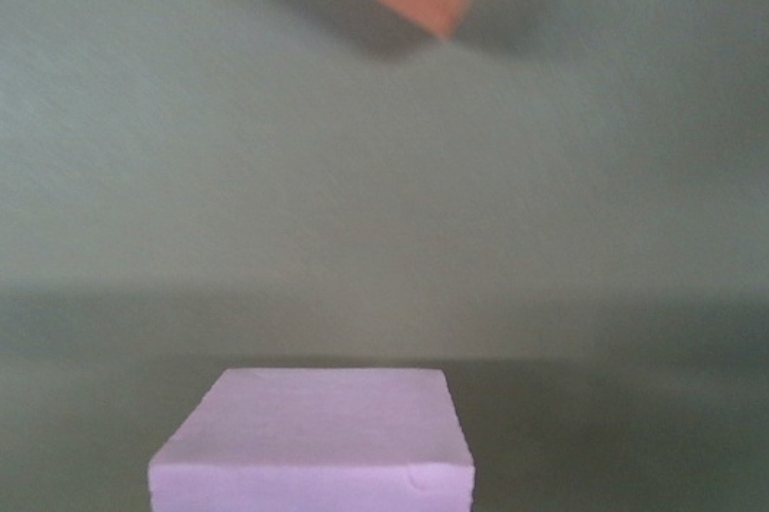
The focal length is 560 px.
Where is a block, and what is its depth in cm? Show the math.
Position in the image: (310, 491)
Endpoints: (153, 509), (471, 506)
Size in the image = sqrt((471 - 153)^2 + (509 - 506)^2) = 318 px
True size ≈ 6.2 cm
Depth = focal length * true size / size in the image = 560 * 6.2 / 318 = 10.9 cm
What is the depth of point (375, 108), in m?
0.217
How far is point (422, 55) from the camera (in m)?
0.213
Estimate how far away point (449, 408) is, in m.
0.134
